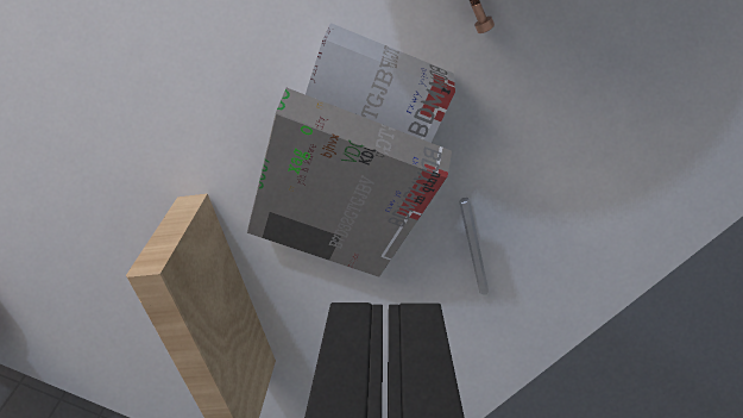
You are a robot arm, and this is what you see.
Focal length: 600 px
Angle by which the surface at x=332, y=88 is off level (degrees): 0 degrees
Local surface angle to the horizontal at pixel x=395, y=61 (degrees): 89 degrees
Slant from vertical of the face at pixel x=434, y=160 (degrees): 20 degrees
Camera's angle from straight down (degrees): 34 degrees
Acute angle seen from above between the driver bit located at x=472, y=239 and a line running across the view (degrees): 75 degrees
